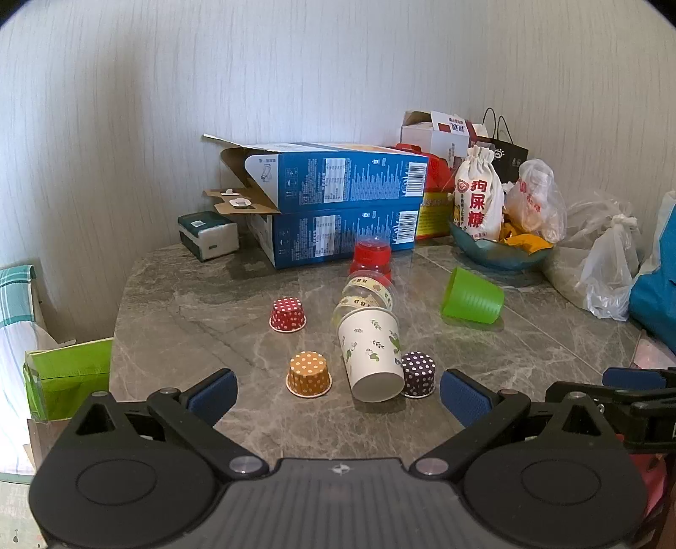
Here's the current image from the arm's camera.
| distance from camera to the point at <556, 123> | 27.2 in |
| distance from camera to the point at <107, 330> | 25.7 in |
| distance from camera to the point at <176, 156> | 22.3 in |
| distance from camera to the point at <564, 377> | 13.0 in |
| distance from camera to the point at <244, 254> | 23.9 in |
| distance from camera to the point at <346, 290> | 15.4 in |
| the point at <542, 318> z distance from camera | 17.7 in |
